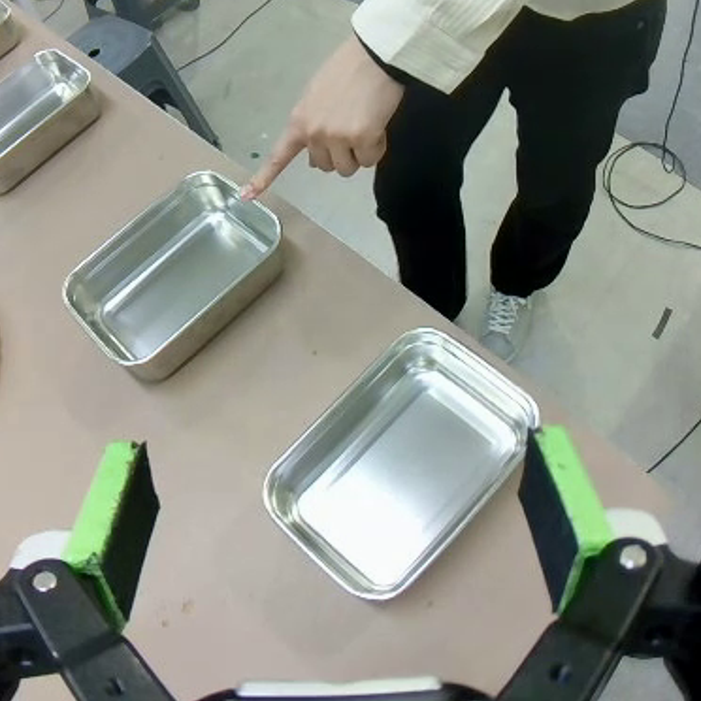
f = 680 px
Query: how long is the container at (x=178, y=274)
Reply in plain English.
Result: 0.191 meters.
Query: What is the depth value of the container at (x=178, y=274)? Reply in plain English.
Result: Somewhere near 0.632 meters.
